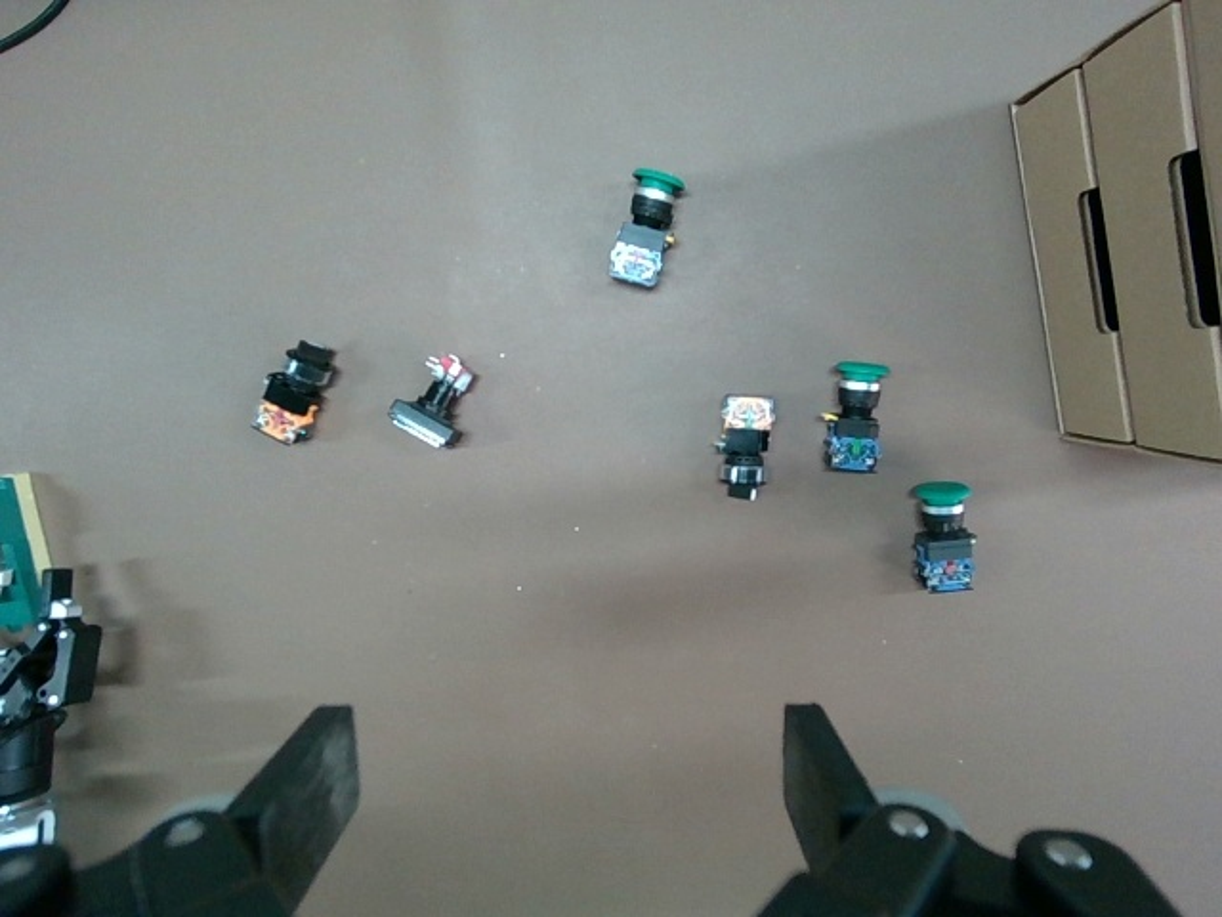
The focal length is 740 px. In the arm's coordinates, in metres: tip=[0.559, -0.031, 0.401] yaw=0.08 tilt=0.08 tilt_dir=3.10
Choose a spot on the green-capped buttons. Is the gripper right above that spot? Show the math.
Green-capped buttons: pixel (852, 415)
Going straight down, the gripper lands at: (638, 482)
Gap right in the picture: about 0.157 m
Gap up in the picture: about 0.052 m
Picture right, in the arm's axes = (cos(yaw), sin(yaw)) = (cos(0.08), sin(0.08)) = (0.997, 0.080)
Picture up, in the arm's axes = (-sin(yaw), cos(yaw)) = (-0.080, 0.997)
Move = gap right * picture right + gap up * picture up = 0.157 * (0.997, 0.080) + 0.052 * (-0.080, 0.997) = (0.152, 0.064) m
Target = tip + move = (0.559, -0.031) + (0.152, 0.064) = (0.711, 0.033) m
Distance to move = sqrt(0.152^2 + 0.064^2) = 0.165 m
Lined up (within 0.02 m)? 0.165 >= 0.02, so no
